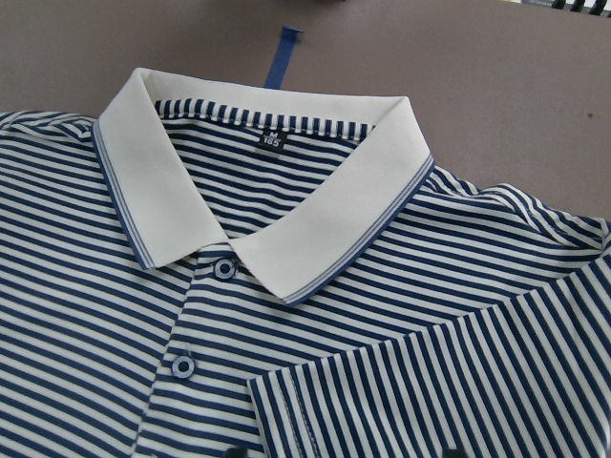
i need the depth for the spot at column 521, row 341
0.209 metres.
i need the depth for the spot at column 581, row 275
0.214 metres.
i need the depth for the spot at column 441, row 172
0.244 metres.
